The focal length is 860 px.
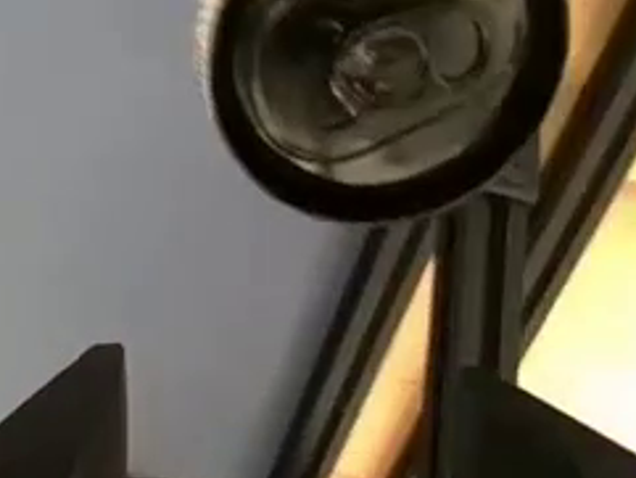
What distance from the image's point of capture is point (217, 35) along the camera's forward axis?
12.6 cm

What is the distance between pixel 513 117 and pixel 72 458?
9.2 cm

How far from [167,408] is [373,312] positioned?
95 mm

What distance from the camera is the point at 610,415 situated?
1.213ft

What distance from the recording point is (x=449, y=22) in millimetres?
131

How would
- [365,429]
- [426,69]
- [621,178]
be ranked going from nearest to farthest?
[426,69] → [621,178] → [365,429]

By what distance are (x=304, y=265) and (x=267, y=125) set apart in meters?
0.184

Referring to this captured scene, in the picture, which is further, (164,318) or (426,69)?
(164,318)

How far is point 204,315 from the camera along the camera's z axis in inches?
12.70

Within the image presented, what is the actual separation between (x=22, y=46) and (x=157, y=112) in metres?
0.047

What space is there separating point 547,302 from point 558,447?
0.802 feet

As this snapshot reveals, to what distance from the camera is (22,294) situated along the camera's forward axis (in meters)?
0.310

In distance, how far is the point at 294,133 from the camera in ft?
0.440

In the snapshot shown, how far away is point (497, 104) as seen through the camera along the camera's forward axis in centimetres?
13.7

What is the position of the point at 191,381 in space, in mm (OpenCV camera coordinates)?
(-52, 57, 341)

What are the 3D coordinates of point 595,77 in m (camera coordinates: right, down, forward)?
(0.088, -0.052, 0.289)

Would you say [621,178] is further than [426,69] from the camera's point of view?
Yes

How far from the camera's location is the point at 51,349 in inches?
12.81

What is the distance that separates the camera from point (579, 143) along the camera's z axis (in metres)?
0.291

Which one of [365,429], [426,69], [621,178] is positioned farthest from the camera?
[365,429]

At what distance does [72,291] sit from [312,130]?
202 mm

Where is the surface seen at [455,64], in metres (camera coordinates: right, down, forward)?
(0.020, -0.026, 0.134)
